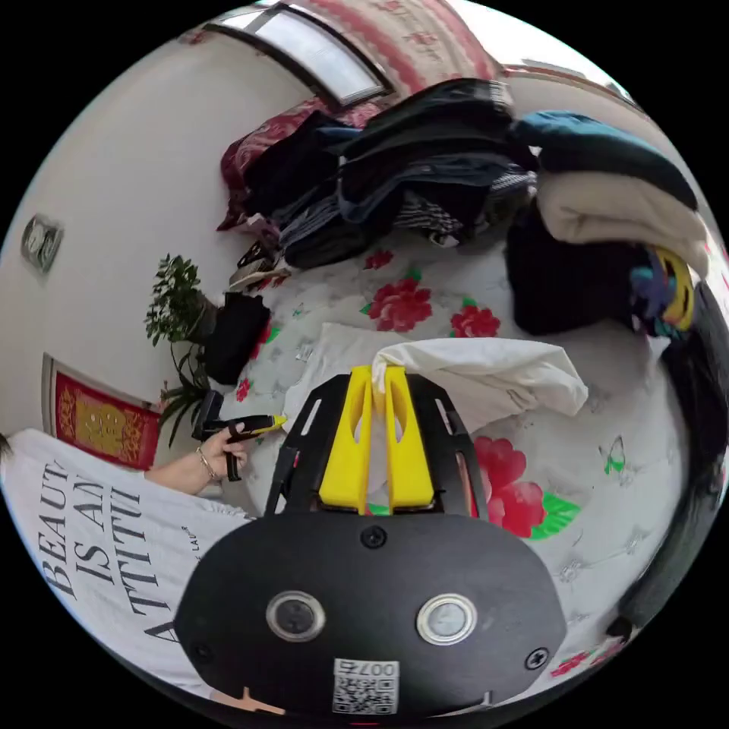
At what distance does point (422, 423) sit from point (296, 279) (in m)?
0.78

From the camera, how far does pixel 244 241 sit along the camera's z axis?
1.15m

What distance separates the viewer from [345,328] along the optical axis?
0.47 m

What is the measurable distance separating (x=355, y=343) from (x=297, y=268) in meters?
0.50

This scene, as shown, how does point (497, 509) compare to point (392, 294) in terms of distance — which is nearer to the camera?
point (497, 509)

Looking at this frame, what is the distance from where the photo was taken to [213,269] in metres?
1.08

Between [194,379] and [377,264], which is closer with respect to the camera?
[377,264]

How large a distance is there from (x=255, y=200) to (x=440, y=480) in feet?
2.72

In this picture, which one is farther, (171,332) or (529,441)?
(171,332)

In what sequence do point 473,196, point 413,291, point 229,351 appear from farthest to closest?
point 229,351 > point 413,291 > point 473,196

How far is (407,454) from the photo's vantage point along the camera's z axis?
0.07 m

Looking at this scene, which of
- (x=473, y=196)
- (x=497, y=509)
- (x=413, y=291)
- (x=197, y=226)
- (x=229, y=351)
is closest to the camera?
(x=497, y=509)

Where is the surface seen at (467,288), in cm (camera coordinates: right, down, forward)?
(19.3, -15.1, 34.5)

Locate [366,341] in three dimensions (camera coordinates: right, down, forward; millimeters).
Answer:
(10, -59, 416)

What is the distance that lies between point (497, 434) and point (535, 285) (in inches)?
9.02

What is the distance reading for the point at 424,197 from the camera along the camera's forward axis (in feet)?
0.93

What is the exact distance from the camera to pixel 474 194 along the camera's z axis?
253 mm

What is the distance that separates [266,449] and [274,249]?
3.520 ft

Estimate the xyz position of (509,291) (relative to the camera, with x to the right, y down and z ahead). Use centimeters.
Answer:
(25.2, -13.4, 29.7)

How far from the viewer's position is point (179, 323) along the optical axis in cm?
76.6

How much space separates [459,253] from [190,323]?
1098 millimetres

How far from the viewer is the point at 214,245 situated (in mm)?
1029

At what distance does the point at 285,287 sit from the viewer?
75.1 centimetres
